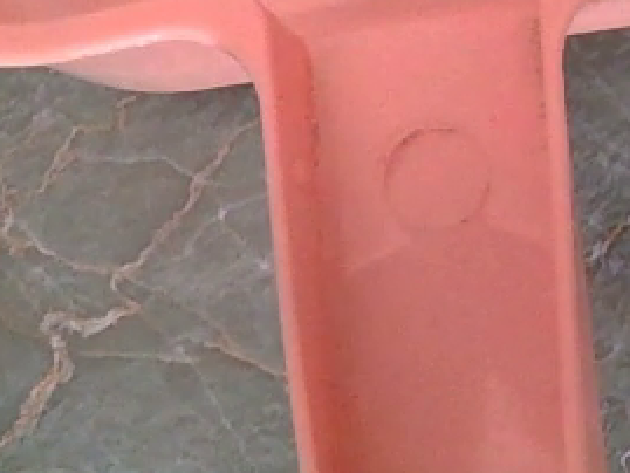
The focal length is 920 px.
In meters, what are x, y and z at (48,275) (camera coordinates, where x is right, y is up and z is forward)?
(-0.036, -0.006, 0.136)

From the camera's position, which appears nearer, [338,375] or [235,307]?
[338,375]

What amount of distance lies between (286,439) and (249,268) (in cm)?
2.4

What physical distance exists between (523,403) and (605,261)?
4.5 centimetres

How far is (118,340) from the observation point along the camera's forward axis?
0.134 metres

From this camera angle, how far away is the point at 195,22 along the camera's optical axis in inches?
3.25

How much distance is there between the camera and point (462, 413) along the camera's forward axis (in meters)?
0.079

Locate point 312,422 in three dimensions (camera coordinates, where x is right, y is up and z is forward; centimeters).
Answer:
(0.0, -1.6, 7.7)

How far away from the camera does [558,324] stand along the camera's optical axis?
73 mm

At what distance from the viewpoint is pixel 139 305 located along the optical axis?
0.133 metres

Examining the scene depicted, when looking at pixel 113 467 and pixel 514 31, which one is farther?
pixel 113 467

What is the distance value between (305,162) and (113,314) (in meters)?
0.059

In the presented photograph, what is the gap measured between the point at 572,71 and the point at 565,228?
5.0cm

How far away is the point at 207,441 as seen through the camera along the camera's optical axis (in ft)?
0.431

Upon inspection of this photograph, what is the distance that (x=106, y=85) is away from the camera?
0.123 metres

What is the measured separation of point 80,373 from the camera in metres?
0.135

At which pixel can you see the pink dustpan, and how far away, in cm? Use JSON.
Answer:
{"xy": [436, 186], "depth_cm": 8.3}
